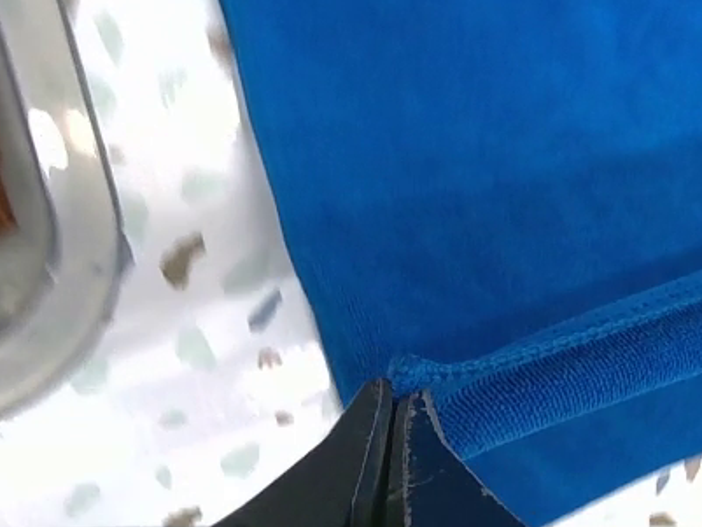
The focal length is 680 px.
which one closer to camera, pixel (622, 356) or pixel (21, 245)? pixel (622, 356)
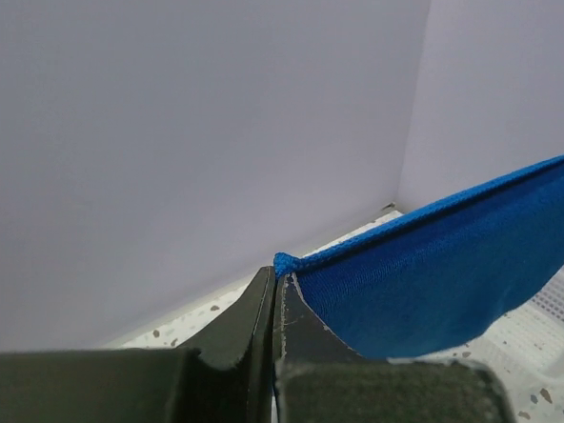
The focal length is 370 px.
which one closer to camera, pixel (199, 302) or pixel (111, 58)? pixel (111, 58)
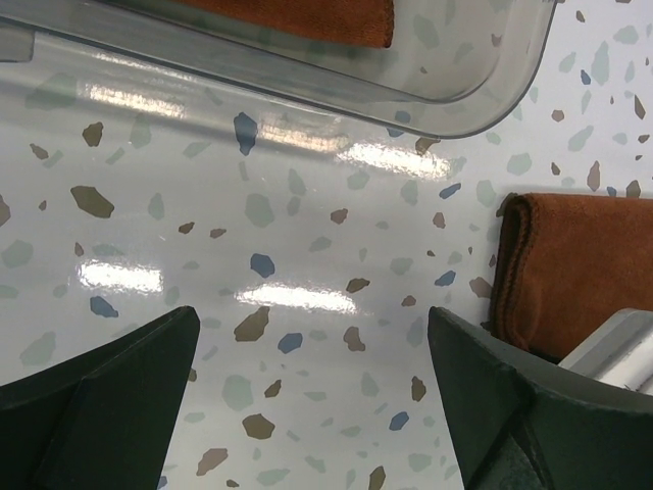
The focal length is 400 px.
which one closer to camera, pixel (298, 348) or pixel (621, 192)? pixel (298, 348)
